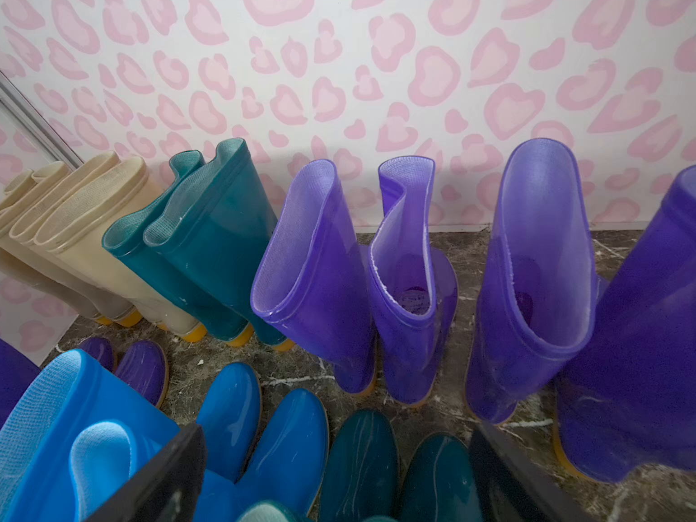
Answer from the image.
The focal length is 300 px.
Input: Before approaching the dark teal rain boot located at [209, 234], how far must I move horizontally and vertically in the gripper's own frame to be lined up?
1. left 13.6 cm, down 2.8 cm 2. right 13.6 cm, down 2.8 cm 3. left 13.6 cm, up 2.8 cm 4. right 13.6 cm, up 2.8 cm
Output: 1.
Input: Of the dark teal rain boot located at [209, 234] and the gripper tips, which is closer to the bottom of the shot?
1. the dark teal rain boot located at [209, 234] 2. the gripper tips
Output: 2.
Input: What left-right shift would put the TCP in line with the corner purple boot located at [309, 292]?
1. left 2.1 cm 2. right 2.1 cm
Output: 1.
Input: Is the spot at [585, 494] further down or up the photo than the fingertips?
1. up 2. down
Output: 2.
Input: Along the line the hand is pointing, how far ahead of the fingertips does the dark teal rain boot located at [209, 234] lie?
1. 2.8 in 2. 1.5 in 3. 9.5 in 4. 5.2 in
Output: 3.
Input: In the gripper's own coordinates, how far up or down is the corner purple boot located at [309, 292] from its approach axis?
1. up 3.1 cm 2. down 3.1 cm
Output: 2.
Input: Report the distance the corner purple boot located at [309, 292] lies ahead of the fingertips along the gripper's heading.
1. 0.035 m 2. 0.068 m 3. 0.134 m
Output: 3.
